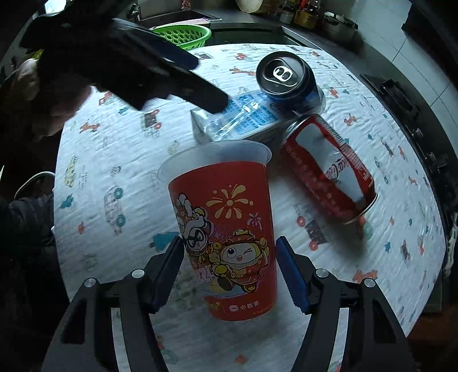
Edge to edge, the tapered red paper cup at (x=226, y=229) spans 2.3 inches.
